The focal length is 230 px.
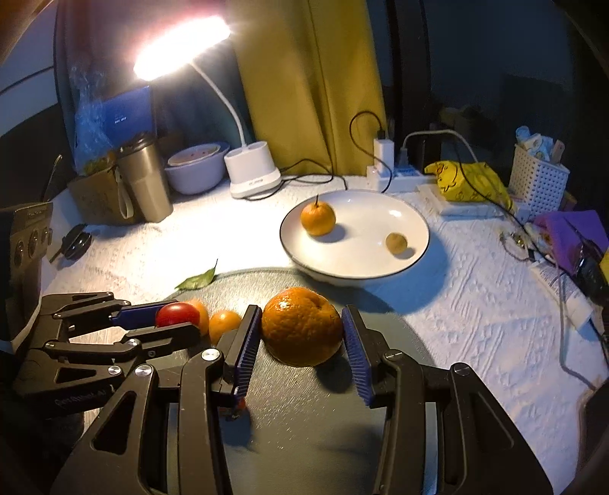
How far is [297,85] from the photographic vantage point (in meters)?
0.332

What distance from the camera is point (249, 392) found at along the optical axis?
0.158 metres

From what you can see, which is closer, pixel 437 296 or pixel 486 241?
pixel 437 296

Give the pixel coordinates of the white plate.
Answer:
[413,251]

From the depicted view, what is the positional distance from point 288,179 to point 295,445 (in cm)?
43.5

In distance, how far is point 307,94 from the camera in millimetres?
342

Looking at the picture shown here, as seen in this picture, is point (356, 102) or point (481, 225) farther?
point (356, 102)

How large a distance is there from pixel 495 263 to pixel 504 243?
0.054 meters

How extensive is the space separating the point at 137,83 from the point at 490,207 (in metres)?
0.790

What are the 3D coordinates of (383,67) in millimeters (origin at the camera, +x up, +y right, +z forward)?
(369, 165, 350)

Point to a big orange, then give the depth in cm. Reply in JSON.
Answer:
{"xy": [303, 326], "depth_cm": 10.1}

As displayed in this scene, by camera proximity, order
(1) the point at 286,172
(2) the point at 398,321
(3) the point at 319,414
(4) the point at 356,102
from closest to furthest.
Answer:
1. (3) the point at 319,414
2. (2) the point at 398,321
3. (4) the point at 356,102
4. (1) the point at 286,172

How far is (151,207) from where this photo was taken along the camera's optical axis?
0.368 m

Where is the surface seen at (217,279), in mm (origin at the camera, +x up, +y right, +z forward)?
(-36, -98, 261)

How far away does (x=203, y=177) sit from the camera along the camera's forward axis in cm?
42.6

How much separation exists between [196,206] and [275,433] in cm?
40.3

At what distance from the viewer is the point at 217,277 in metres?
0.264

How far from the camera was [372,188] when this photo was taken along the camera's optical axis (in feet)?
1.310

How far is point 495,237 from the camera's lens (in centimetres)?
25.6

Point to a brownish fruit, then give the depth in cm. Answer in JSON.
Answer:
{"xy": [396, 243], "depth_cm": 24.5}
